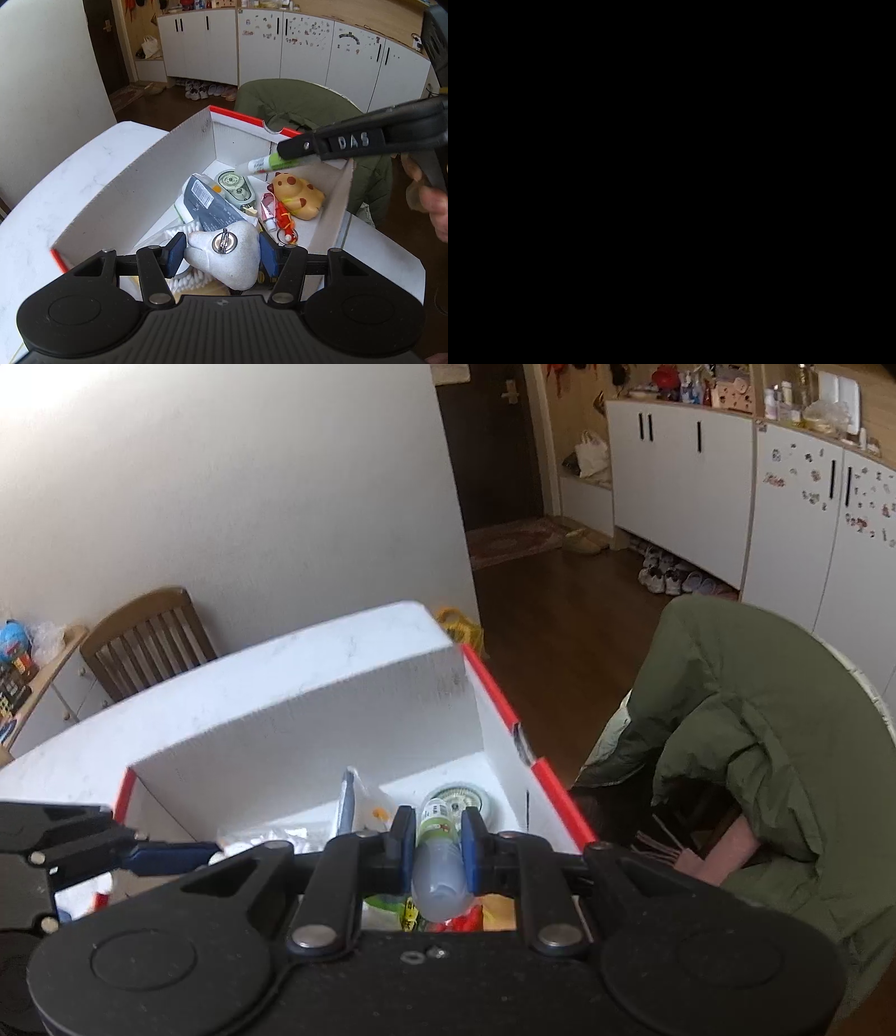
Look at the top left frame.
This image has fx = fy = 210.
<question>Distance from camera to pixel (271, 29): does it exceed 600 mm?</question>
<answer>yes</answer>
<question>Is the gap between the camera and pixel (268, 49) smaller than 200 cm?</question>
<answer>yes</answer>
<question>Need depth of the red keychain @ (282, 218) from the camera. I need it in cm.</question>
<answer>24.8 cm</answer>
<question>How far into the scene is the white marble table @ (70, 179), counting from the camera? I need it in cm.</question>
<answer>36.0 cm</answer>
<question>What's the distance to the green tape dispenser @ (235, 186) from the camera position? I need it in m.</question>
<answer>0.296 m</answer>
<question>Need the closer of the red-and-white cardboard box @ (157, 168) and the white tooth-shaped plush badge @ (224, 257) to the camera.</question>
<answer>the white tooth-shaped plush badge</answer>
